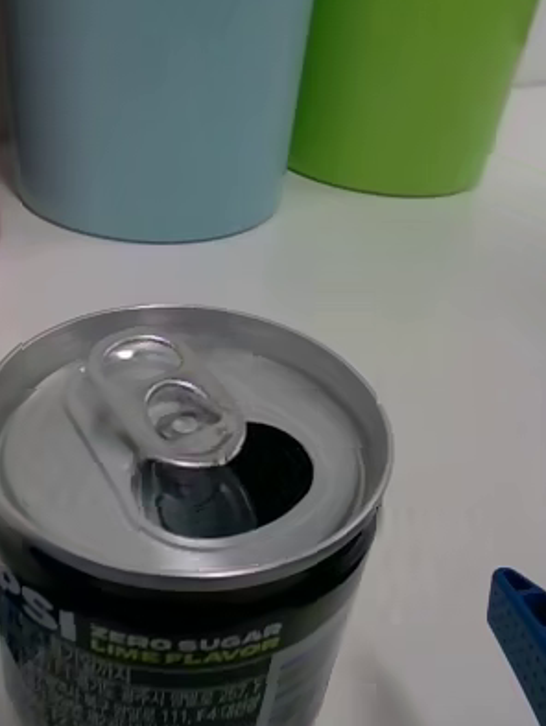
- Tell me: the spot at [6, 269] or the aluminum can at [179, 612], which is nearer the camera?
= aluminum can at [179, 612]
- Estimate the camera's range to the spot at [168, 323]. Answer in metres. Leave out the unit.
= 0.108
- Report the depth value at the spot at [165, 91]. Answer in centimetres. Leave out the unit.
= 32.2
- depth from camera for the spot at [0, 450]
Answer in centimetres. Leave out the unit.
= 8.6
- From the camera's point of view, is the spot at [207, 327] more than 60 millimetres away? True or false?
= True
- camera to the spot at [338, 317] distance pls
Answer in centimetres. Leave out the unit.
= 32.6
